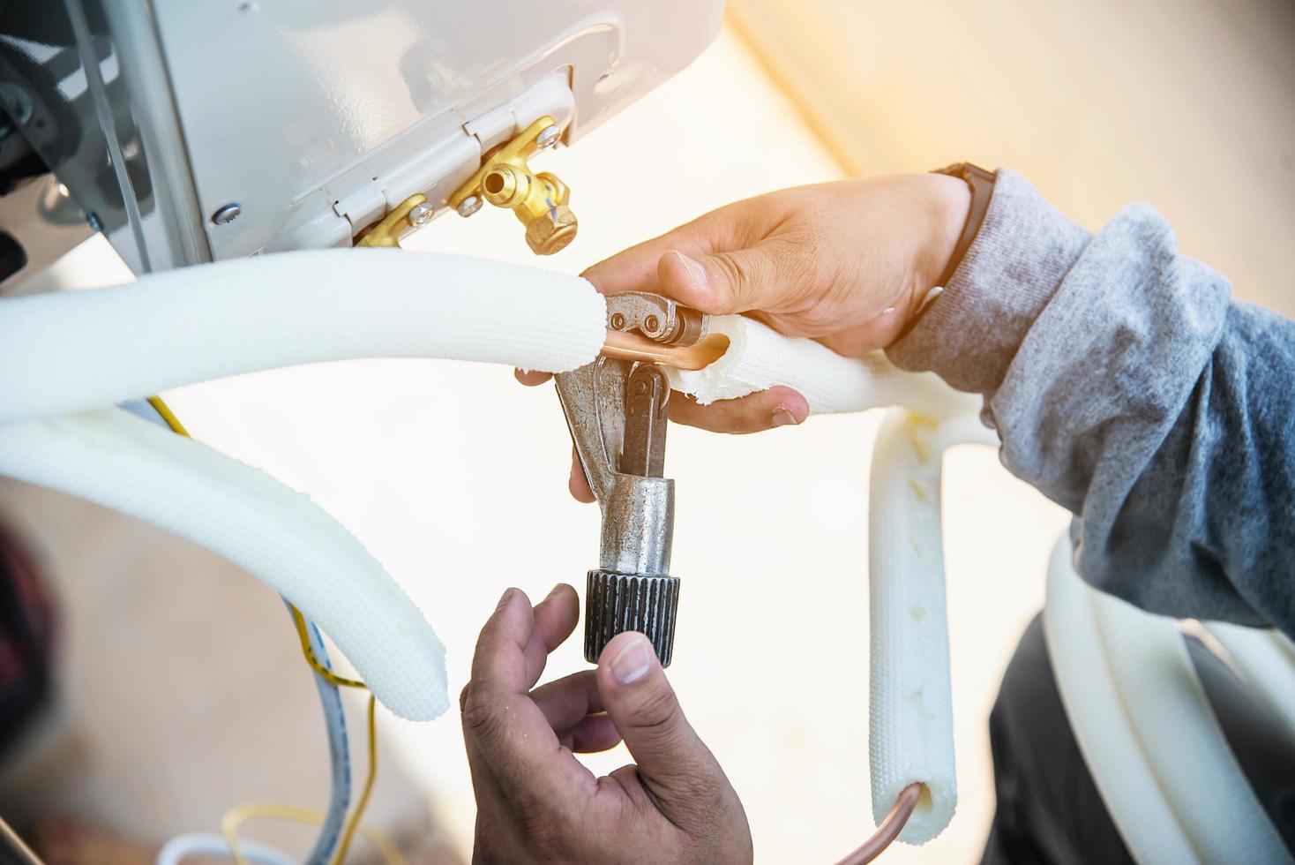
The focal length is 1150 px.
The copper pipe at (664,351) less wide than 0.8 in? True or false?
true
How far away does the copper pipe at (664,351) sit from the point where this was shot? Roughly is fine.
The camera sees the copper pipe at (664,351) at a depth of 21 in.
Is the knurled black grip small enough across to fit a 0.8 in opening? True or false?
false
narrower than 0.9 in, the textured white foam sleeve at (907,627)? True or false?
false
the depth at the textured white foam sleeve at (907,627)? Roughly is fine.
The distance between the lens and the textured white foam sleeve at (907,627) is 25 in.
